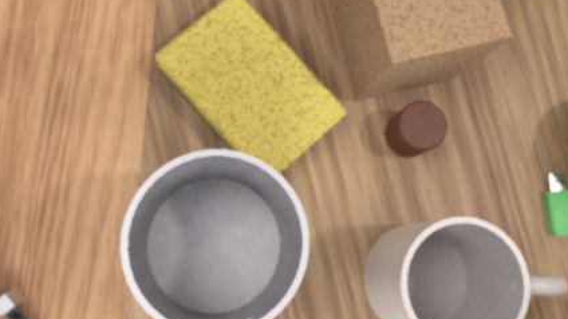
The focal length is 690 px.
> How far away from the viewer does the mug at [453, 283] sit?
About 43.2 cm
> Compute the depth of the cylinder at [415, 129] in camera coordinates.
About 41.1 cm
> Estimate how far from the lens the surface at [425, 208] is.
About 44.1 cm
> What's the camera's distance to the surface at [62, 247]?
About 41.4 cm
